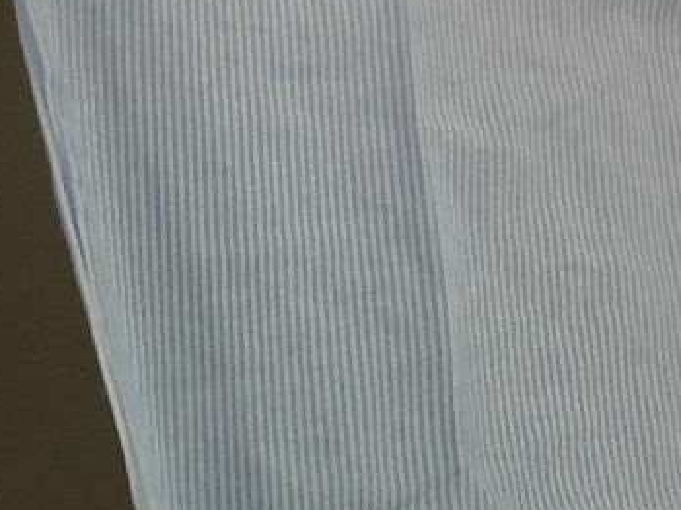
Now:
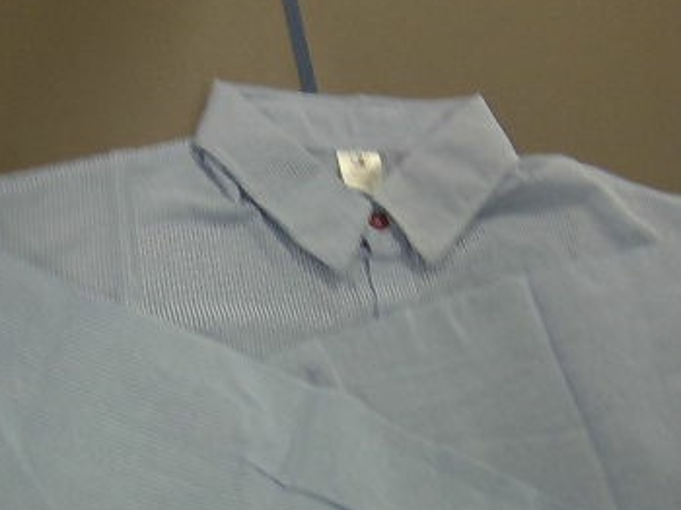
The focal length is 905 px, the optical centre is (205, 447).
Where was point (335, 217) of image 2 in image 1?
out of view
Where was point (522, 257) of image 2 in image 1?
out of view
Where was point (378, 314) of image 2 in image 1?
out of view
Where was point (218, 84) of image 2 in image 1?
out of view
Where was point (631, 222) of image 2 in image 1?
out of view
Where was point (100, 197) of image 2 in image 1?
out of view
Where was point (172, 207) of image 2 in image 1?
out of view
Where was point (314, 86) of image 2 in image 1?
out of view
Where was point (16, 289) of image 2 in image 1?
out of view
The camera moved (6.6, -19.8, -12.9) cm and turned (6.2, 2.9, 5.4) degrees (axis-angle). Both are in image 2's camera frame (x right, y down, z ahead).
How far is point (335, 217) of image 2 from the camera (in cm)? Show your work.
Same point in image 1: out of view, so can't triangulate
Depth ≈ 49.9 cm
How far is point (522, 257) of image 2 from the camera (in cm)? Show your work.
Same point in image 1: out of view, so can't triangulate
Depth ≈ 52.2 cm
